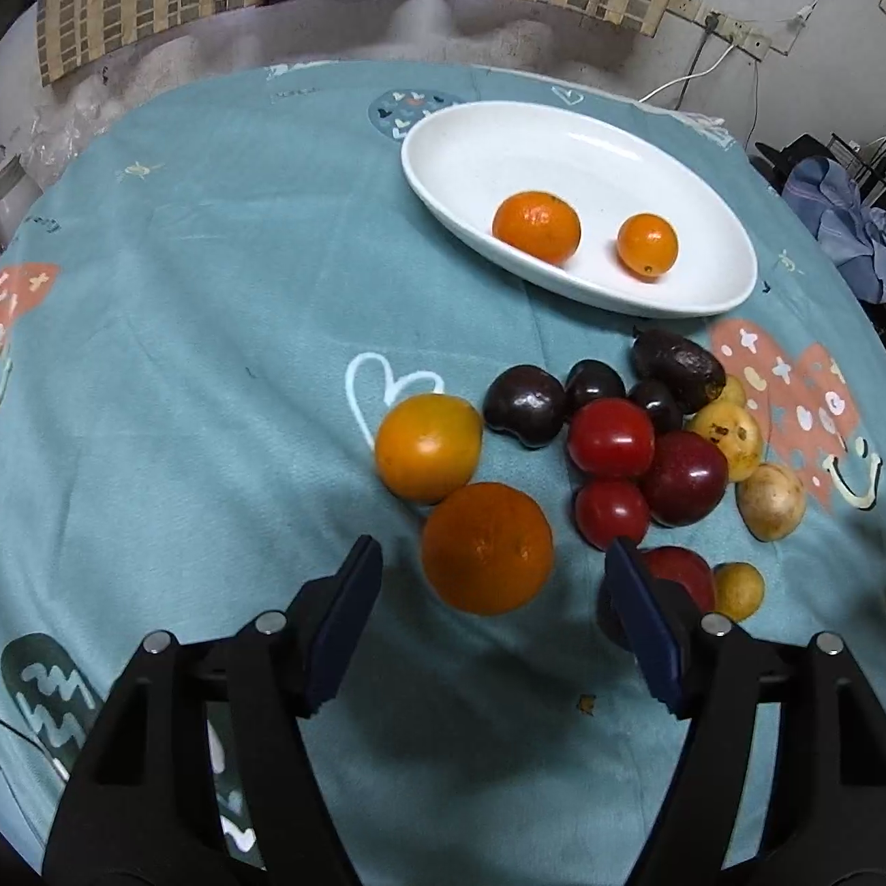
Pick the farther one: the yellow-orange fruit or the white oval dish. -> The white oval dish
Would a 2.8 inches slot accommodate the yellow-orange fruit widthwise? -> Yep
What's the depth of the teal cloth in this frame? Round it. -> Roughly 6 inches
